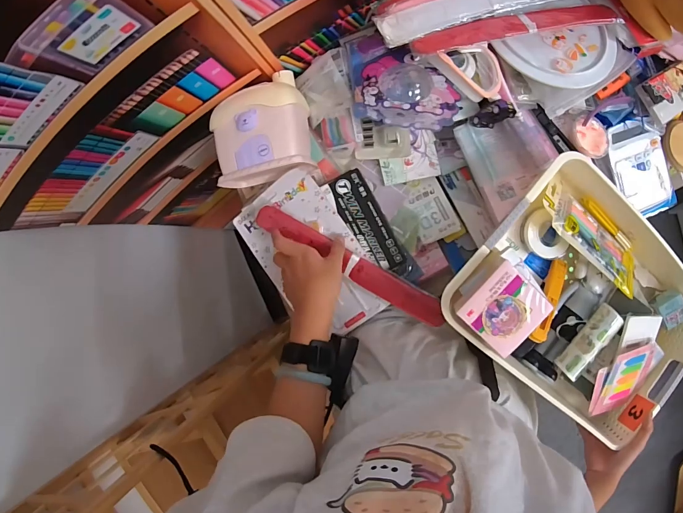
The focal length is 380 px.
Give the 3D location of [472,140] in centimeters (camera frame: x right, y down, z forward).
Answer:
(17.5, -15.8, 47.4)

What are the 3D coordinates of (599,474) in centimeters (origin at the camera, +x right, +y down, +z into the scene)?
(34.5, 28.8, 35.7)

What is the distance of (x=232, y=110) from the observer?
477mm

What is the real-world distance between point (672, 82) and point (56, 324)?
41.61 inches

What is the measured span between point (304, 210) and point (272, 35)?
246 mm

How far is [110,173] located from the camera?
1.708 ft

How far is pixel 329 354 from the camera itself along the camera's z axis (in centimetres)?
41.6

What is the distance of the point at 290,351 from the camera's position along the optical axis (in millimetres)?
389

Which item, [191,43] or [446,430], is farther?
[191,43]

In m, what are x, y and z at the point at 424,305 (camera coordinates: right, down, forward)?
(0.113, 0.066, 0.503)

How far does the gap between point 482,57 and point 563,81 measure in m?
0.11

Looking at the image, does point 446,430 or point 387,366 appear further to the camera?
point 387,366

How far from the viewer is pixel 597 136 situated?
0.43m

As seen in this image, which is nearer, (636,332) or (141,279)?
(636,332)

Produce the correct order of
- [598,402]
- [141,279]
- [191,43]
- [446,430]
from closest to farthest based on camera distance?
[446,430]
[191,43]
[598,402]
[141,279]

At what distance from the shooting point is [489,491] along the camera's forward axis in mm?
193

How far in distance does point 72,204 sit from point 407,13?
58.8 centimetres

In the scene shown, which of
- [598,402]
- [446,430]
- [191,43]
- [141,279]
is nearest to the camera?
[446,430]

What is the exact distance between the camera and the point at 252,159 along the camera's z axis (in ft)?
1.56

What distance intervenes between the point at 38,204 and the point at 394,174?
555 millimetres

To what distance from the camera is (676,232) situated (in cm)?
108.4

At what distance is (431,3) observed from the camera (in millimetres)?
375

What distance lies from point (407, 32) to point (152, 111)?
1.110 ft
